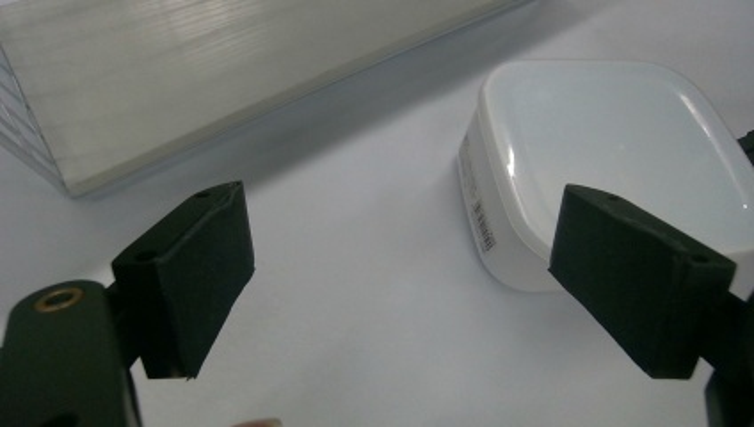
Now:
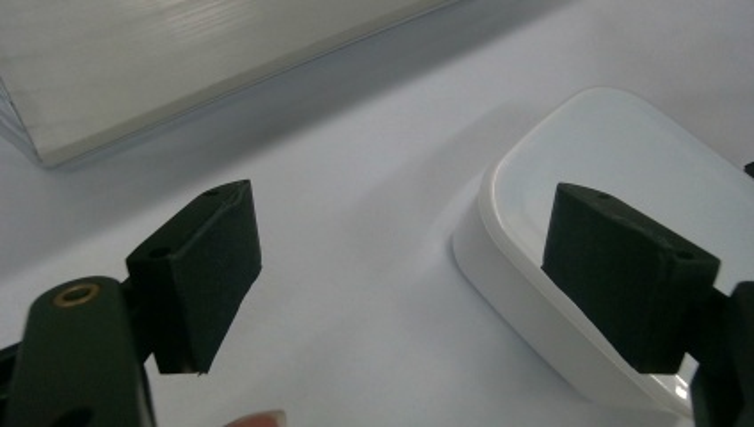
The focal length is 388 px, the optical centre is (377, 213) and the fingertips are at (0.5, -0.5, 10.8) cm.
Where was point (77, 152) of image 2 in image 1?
[101, 182]
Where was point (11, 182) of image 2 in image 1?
[41, 211]
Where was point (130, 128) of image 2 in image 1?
[151, 158]
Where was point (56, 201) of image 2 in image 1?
[81, 229]
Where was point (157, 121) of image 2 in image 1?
[176, 151]
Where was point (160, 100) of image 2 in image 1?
[179, 130]
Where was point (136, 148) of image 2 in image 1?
[156, 176]
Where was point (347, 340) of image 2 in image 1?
[361, 350]
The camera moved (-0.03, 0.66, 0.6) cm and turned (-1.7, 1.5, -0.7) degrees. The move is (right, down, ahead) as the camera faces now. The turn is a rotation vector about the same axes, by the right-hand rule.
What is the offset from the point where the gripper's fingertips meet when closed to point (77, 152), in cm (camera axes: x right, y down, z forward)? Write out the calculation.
In image 1: (101, 182)
Lens distortion: small
With the camera's turn undone = (101, 182) rotated by (1.7, -1.5, 0.7) degrees = (85, 166)
Disparity in y = 166 - 152 = 14 px
Pixels from centre = 166 - 213 = -47 px
Depth = (focal length * move down - pixels from centre * move ahead) / disparity = (388 * 0.66 - (-47) * 0.6) / 14 = (256.08 - (-28.2)) / 14 = 284.28 / 14 = 20.3 cm
Right of the camera ≈ -15.9 cm
Down from the camera ≈ -3.3 cm
From the fingertips = (right, down, depth) - fingertips = (-15.9, -3.3, 20.3) - (0.5, -0.5, 10.8) = (-16.4, -2.8, 9.5) cm
Between the fingers? no
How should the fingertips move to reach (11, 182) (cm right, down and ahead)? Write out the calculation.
In image 1: (41, 211)
Lens distortion: small, but the parallax is too slight for a reliable depth
Depth by eye ≈ 18.9 cm
Right of the camera ≈ -18.0 cm
Down from the camera ≈ -1.6 cm
From the fingertips = (right, down, depth) - fingertips = (-18.0, -1.6, 18.9) - (0.5, -0.5, 10.8) = (-18.5, -1.1, 8.1) cm
Between the fingers? no
